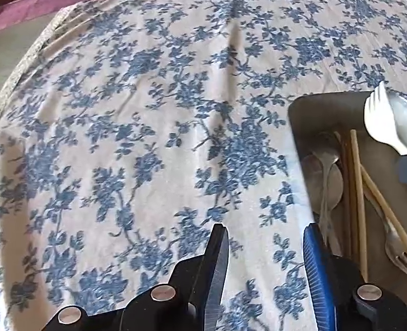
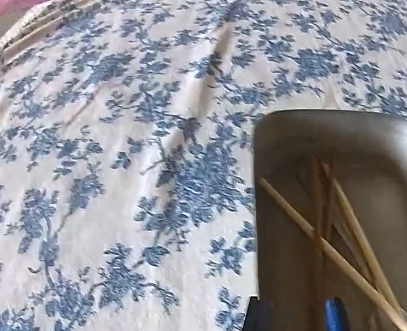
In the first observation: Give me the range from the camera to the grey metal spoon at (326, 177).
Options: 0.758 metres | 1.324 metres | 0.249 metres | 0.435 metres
0.249 metres
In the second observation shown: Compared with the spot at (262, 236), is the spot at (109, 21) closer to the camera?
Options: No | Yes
No
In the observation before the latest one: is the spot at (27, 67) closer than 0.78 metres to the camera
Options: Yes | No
Yes
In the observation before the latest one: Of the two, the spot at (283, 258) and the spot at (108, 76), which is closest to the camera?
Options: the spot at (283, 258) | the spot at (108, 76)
the spot at (283, 258)
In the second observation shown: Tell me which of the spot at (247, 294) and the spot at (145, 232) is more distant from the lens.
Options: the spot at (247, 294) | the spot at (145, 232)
the spot at (145, 232)
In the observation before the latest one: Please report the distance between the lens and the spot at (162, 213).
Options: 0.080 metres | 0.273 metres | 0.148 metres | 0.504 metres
0.273 metres
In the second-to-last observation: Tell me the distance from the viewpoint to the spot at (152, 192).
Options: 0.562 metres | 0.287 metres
0.287 metres
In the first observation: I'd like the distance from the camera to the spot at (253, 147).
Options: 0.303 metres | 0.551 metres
0.303 metres
